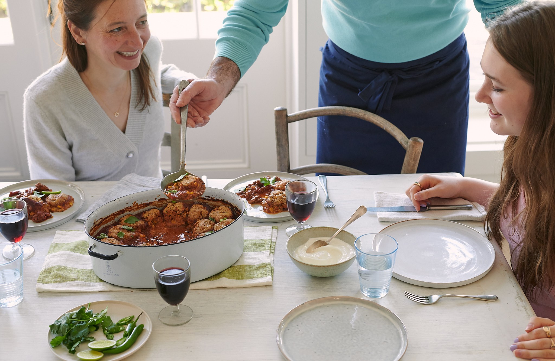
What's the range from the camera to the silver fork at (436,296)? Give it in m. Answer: Approx. 1.489 m.
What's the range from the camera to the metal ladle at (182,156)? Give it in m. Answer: Approx. 1.793 m.
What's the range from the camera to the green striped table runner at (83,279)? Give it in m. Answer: Approx. 1.567 m.
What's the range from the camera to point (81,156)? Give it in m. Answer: Approx. 2.255 m.
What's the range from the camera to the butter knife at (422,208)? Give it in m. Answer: Approx. 1.829 m.
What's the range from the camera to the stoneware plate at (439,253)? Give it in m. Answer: Approx. 1.640 m.
